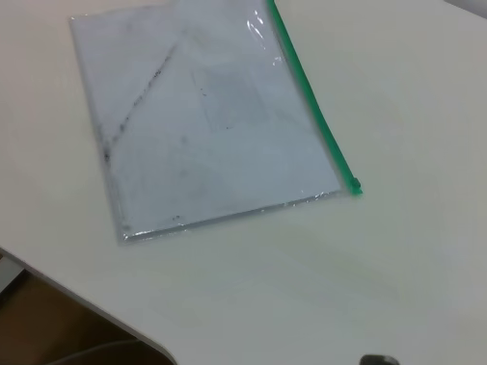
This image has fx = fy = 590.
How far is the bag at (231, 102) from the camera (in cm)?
63.6
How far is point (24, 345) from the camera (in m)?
1.307
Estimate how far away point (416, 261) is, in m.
0.543
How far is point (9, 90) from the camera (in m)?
0.622
